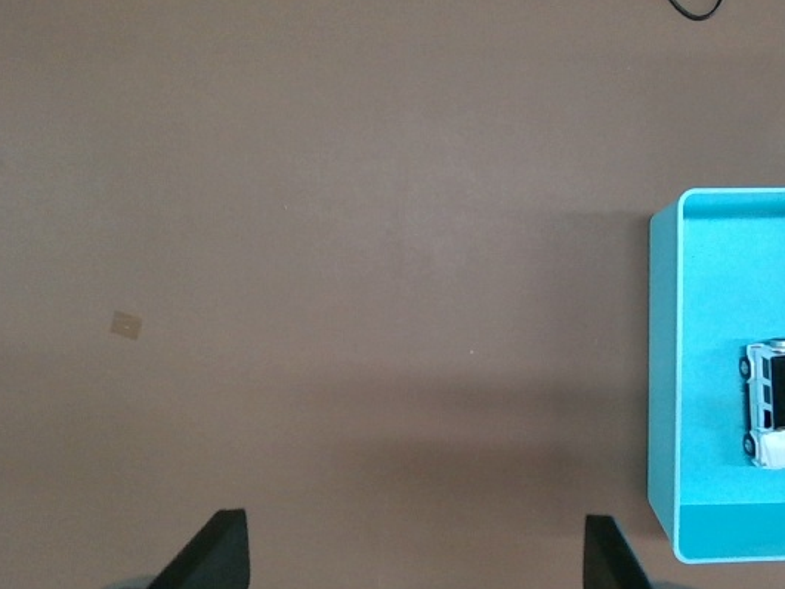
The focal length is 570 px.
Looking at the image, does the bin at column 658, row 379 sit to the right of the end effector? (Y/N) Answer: Y.
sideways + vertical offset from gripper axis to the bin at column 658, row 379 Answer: Right: 20.3 cm and down: 4.0 cm.
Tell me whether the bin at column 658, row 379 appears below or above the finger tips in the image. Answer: Above.
